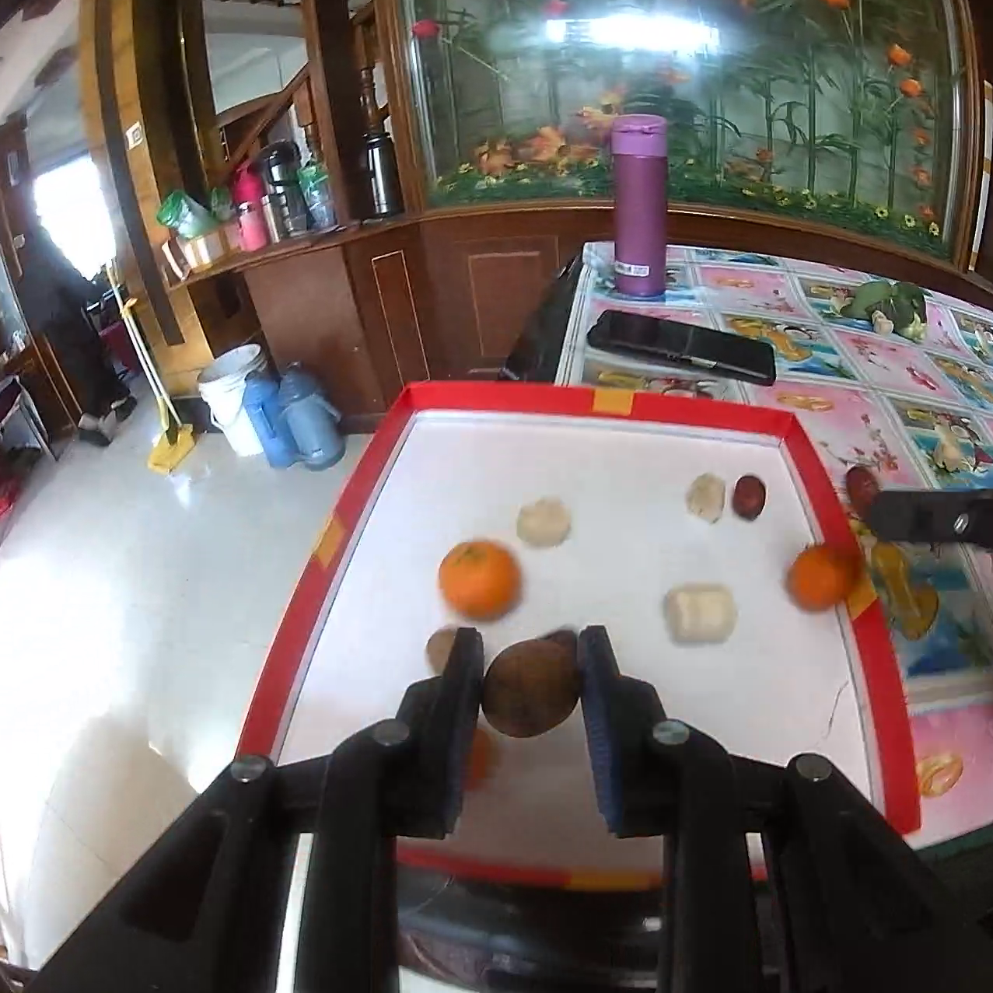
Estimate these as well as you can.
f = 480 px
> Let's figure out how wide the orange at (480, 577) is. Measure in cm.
about 3.4 cm
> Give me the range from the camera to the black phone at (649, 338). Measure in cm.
about 39.9 cm
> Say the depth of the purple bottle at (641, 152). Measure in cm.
about 38.7 cm
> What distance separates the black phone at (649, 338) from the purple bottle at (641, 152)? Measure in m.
about 0.228 m
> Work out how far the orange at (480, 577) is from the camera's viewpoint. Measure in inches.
about 7.6 in
